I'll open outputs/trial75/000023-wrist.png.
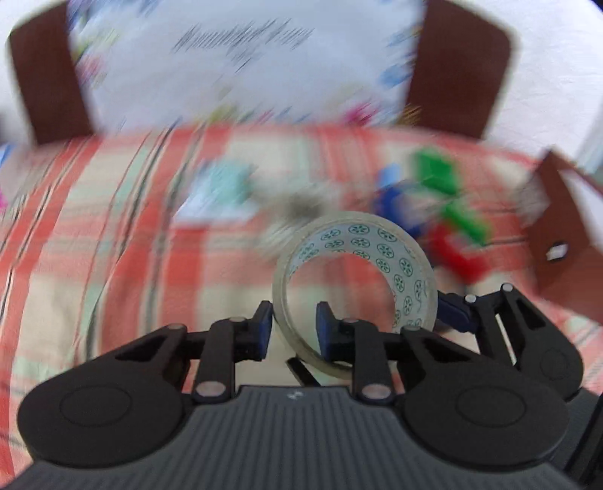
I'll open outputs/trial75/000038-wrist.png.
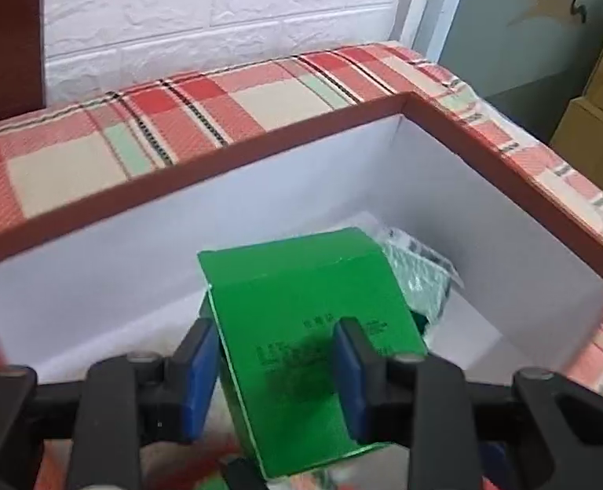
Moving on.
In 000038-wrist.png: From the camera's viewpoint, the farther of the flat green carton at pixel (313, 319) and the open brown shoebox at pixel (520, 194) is the open brown shoebox.
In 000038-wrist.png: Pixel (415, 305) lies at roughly 324 millimeters from the camera.
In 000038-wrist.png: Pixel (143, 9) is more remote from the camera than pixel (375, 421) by 360 millimeters.
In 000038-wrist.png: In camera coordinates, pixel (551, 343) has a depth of 321 millimeters.
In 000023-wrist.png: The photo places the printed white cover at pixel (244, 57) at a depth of 300 millimeters.
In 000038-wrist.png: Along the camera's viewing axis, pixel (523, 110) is 1177 millimeters out.
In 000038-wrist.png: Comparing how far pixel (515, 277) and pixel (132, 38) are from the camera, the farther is pixel (132, 38).
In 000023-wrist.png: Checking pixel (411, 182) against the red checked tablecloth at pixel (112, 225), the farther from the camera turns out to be pixel (411, 182).
